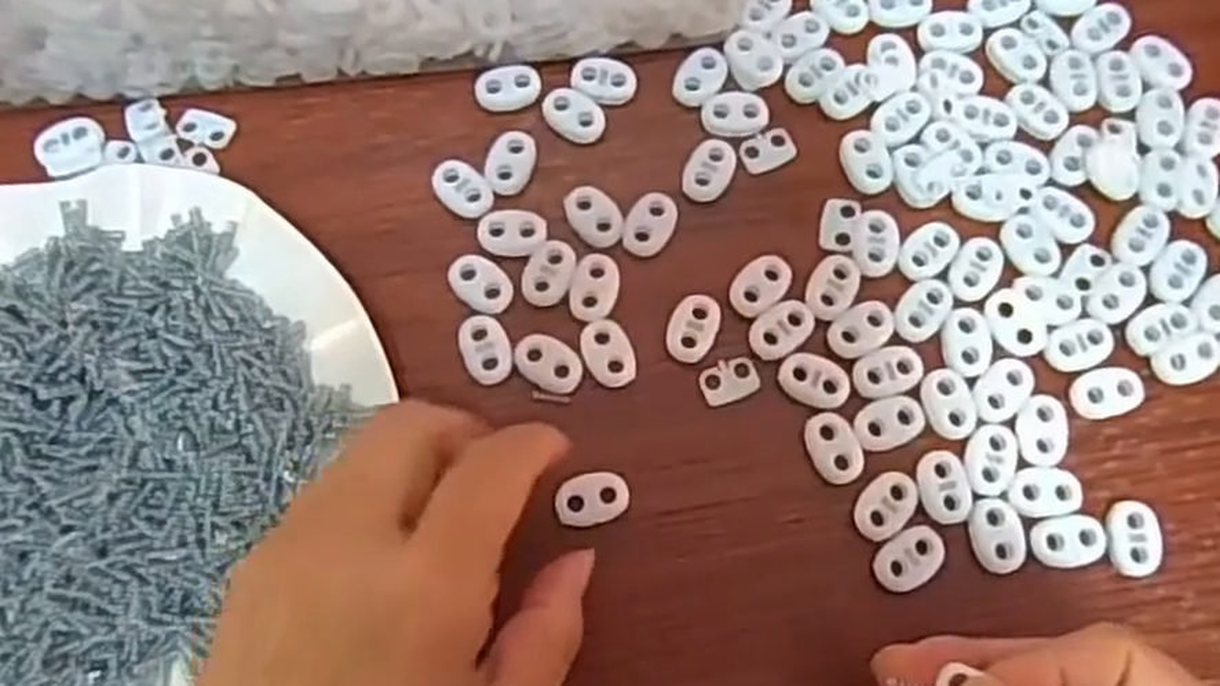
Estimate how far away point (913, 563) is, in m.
0.30
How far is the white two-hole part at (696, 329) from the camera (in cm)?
32.4
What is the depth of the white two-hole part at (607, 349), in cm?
32.1
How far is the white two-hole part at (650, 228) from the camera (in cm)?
33.3
